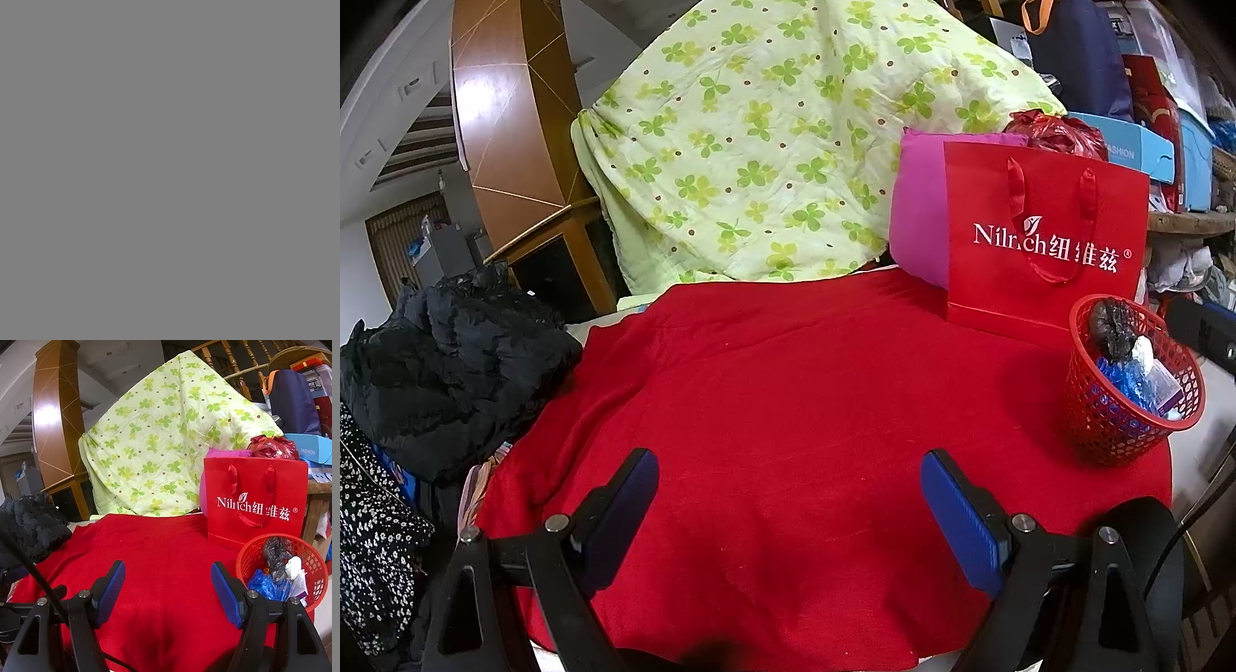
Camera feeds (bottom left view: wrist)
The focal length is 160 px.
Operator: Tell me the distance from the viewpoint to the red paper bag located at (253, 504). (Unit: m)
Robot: 0.425 meters.
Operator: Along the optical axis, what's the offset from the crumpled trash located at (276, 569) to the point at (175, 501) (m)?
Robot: 0.808 meters.
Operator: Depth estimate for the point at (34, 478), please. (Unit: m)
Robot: 3.060 meters.
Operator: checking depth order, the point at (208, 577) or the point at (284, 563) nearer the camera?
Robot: The point at (284, 563).
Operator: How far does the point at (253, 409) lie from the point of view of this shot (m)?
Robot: 0.601 meters.
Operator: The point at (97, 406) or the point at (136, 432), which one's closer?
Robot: The point at (136, 432).
